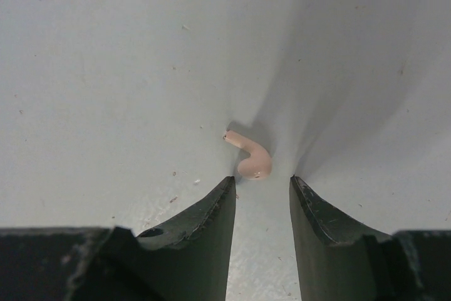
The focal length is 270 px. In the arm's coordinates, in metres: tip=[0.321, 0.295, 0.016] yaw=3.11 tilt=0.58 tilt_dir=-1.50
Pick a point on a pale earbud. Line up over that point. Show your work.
Pale earbud: at (254, 168)
Spot straight below the gripper: (262, 180)
Error right in the picture ~ -0.004 m
Error up in the picture ~ 0.008 m
Picture right, in the arm's axes = (cos(yaw), sin(yaw)) = (cos(3.11), sin(3.11)) = (-1.000, 0.032)
Picture up, in the arm's axes = (-sin(yaw), cos(yaw)) = (-0.032, -1.000)
Move = error right * picture right + error up * picture up = -0.004 * (-1.000, 0.032) + 0.008 * (-0.032, -1.000) = (0.004, -0.008) m
Target = tip + move = (0.321, 0.295) + (0.004, -0.008) = (0.325, 0.287) m
Distance to move = sqrt(0.004**2 + (-0.008)**2) = 0.009 m
Lined up to begin with (within 0.02 m)? 0.009 < 0.02, so yes
